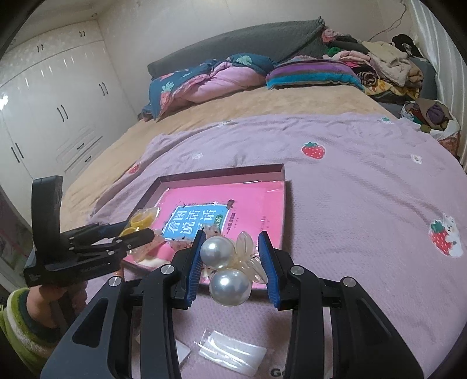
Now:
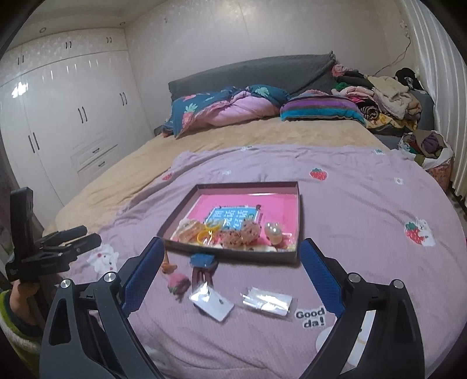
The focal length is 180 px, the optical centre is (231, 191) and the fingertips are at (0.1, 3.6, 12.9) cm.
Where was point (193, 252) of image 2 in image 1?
[148, 273]
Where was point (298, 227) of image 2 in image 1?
[283, 234]
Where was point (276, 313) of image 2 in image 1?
[242, 371]
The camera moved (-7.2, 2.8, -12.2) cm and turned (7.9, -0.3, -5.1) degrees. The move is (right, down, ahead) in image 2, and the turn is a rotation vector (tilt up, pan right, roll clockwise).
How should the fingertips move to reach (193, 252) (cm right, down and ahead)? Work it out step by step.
Same point in image 1: (148, 273)
Lens distortion: too large to triangulate
Estimated depth ≈ 35.2 cm
Right of the camera ≈ -7.9 cm
Down from the camera ≈ 12.6 cm
From the fingertips = (right, down, depth) - fingertips = (-7.9, 12.6, 35.2) - (0.1, 3.6, 12.9) = (-8.0, 9.0, 22.3) cm
If I closed now, would that point be between the fingertips? no
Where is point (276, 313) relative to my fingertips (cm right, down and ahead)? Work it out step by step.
Same point in image 1: (242, 371)
Lens distortion: too large to triangulate
Estimated depth ≈ 21.0 cm
Right of the camera ≈ 6.4 cm
Down from the camera ≈ 17.6 cm
From the fingertips = (right, down, depth) - fingertips = (6.4, 17.6, 21.0) - (0.1, 3.6, 12.9) = (6.3, 14.0, 8.1) cm
If I closed now, would that point be between the fingertips? no
